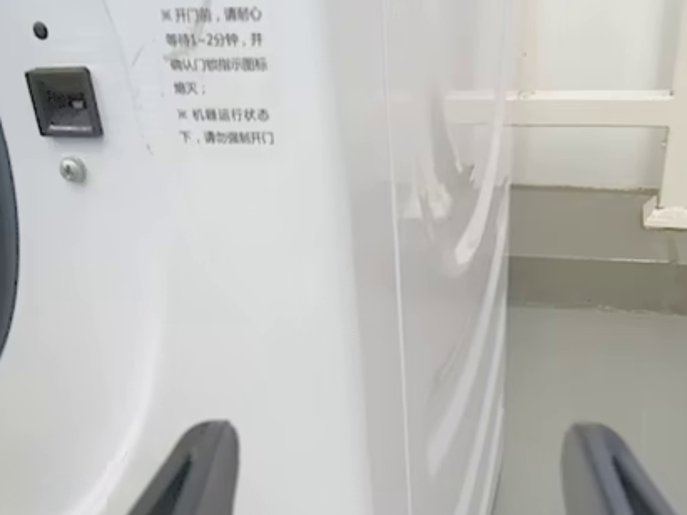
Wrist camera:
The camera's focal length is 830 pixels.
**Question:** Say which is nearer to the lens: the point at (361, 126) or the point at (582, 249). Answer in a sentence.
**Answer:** In the comparison between the point at (361, 126) and the point at (582, 249), the closer to the camera is the point at (361, 126).

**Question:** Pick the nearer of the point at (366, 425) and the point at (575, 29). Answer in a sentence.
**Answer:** When the point at (366, 425) and the point at (575, 29) are compared by distance to the camera, the closer is the point at (366, 425).

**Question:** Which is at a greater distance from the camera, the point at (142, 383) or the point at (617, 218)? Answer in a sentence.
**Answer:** Between the point at (142, 383) and the point at (617, 218), the one lying at greater depth is the point at (617, 218).

